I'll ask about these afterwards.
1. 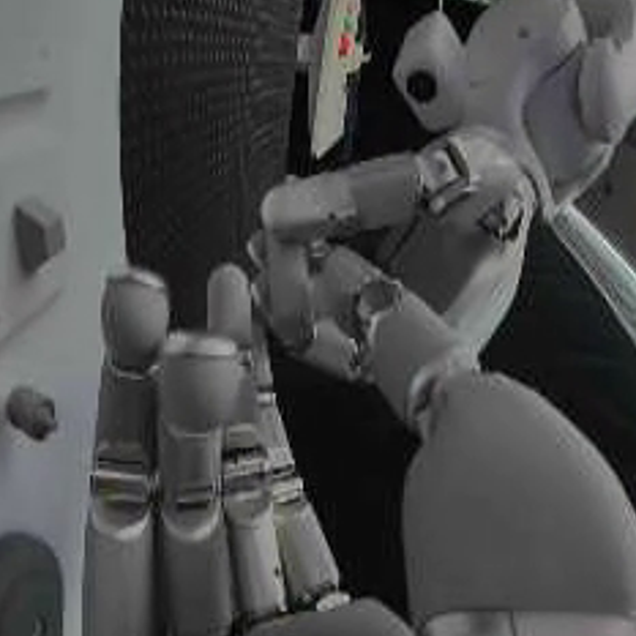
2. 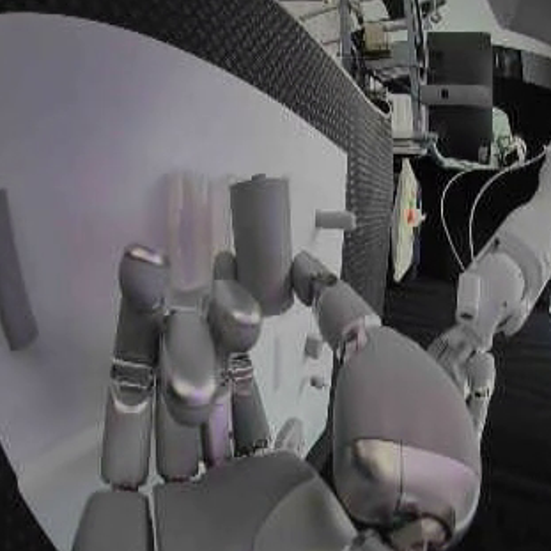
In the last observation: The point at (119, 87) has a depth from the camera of 3.8 inches.
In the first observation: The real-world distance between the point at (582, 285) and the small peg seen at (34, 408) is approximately 94.6 inches.
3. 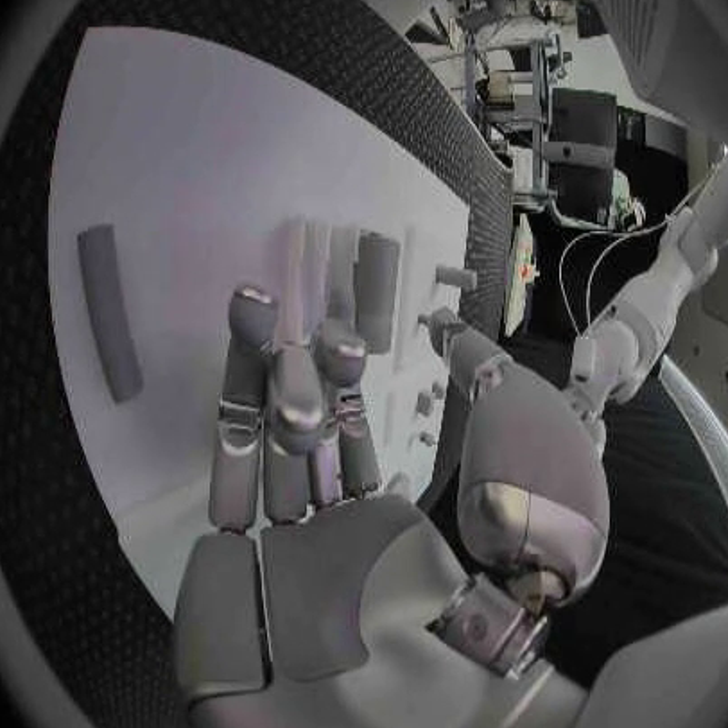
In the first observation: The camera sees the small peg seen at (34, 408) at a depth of 4.3 inches.
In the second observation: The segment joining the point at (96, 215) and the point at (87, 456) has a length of 4.2 inches.
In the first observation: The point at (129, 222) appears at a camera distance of 7.8 inches.
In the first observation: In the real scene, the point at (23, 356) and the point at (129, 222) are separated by 3.6 inches, point to point.
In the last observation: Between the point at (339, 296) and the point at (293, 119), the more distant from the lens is the point at (339, 296).
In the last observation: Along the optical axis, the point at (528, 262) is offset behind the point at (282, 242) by 44.6 inches.
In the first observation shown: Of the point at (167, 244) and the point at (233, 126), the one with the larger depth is the point at (233, 126).
